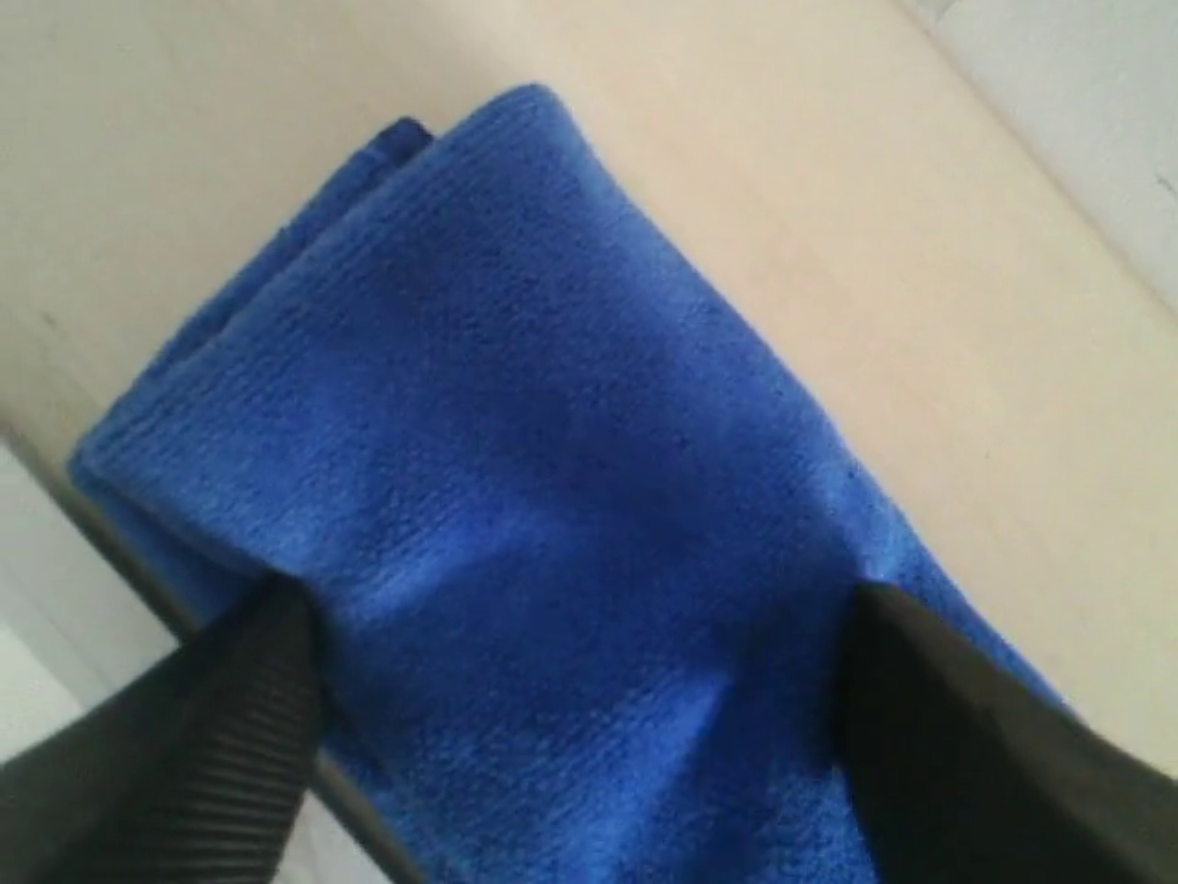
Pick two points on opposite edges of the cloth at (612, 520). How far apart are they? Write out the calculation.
Actual size ≈ 7.3 cm
Opposite edges: (338, 757), (787, 371)
Size in the image = √((787 - 338)² + (757 - 371)²) = 592 px
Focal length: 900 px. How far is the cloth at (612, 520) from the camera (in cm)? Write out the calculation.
Distance = focal length × actual size / size in the image = 900 × 7.3 / 592 = 11.1 cm
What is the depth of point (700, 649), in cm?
10.9
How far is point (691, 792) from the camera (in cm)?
10.7
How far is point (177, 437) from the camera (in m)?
0.098
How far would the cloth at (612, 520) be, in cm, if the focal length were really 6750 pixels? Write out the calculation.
Distance = focal length × actual size / size in the image = 6750 × 7.3 / 592 = 83.2 cm
